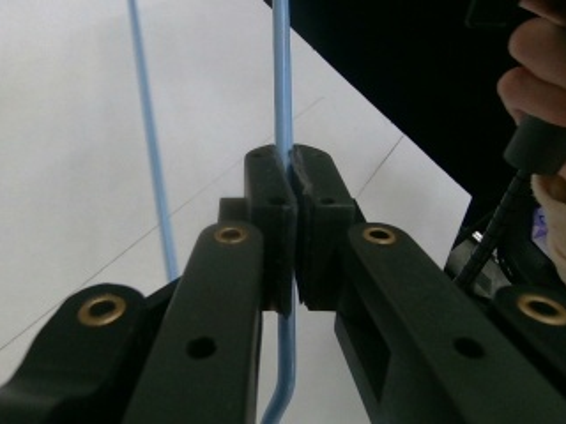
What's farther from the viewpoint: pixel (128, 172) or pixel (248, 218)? pixel (128, 172)
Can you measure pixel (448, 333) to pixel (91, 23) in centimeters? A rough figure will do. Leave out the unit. 34
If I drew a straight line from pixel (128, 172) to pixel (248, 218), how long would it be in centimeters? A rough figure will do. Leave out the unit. 19
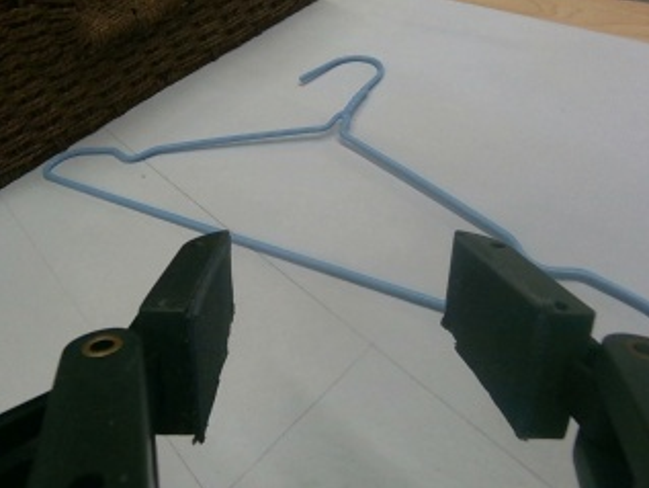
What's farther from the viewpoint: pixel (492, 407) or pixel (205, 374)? pixel (492, 407)
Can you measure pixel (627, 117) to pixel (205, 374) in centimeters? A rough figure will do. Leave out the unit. 30
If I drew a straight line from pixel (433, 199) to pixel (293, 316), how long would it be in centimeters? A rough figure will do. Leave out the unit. 10
